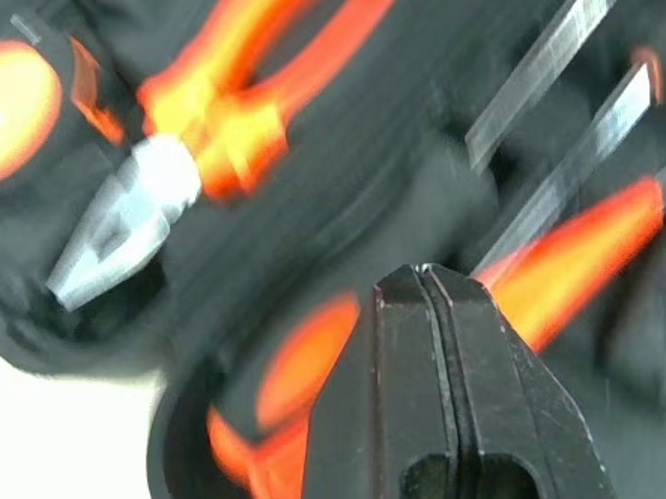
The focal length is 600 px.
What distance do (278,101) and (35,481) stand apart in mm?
122

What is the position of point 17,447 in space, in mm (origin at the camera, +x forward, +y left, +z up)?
(167, 87, -55)

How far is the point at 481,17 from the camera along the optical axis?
0.512 feet

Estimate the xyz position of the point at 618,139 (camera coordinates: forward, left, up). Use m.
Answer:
(0.140, -0.070, 0.027)

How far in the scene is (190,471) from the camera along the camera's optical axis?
0.13m

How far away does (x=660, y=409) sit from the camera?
0.394ft

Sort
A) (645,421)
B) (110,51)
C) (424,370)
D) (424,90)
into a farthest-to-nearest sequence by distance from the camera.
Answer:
(110,51) > (424,90) > (645,421) > (424,370)

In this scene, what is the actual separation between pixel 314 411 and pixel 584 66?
130 millimetres

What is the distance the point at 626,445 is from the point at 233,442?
83 mm

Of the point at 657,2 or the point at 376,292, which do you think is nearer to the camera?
the point at 376,292

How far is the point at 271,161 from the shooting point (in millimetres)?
156

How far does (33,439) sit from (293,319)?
3.47 inches

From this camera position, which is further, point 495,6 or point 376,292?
point 495,6

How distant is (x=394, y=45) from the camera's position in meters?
0.16

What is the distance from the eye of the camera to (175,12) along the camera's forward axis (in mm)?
182

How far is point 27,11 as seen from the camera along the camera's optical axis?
0.644ft

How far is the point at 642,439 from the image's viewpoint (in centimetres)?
12.0

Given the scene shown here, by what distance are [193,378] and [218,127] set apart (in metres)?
0.07

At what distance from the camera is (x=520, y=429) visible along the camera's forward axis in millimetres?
59

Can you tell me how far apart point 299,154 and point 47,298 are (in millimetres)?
75

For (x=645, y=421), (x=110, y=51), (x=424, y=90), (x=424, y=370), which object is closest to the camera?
(x=424, y=370)

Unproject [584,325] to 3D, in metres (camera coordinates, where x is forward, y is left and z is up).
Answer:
(0.128, -0.056, -0.017)

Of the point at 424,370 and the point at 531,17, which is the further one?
the point at 531,17
